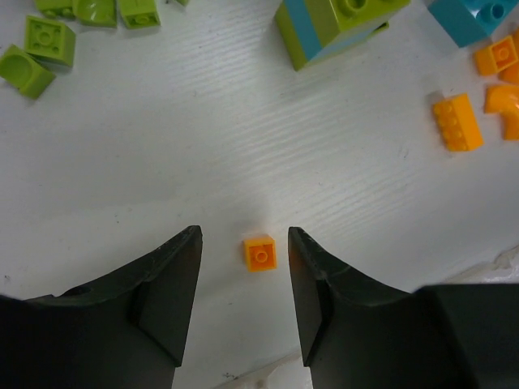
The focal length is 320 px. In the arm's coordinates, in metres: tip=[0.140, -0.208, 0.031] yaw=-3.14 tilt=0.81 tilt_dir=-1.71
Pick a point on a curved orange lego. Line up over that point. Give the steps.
Curved orange lego: pixel (501, 96)
Spot straight below the gripper: (242, 223)
Gap right in the picture: about 0.157 m
Gap up in the picture: about 0.075 m
Picture right, in the arm's axes = (cos(yaw), sin(yaw)) = (cos(-3.14), sin(-3.14)) = (-1.000, -0.002)
Picture up, in the arm's axes = (-sin(yaw), cos(yaw)) = (0.002, -1.000)
Move = gap right * picture right + gap up * picture up = 0.157 * (-1.000, -0.002) + 0.075 * (0.002, -1.000) = (-0.157, -0.075) m
Goal = tip + move = (0.140, -0.208) + (-0.157, -0.075) = (-0.017, -0.283) m
Length of the move = sqrt((-0.157)^2 + (-0.075)^2) = 0.174 m
Lined up to begin with (within 0.02 m)? 0.174 >= 0.02, so no
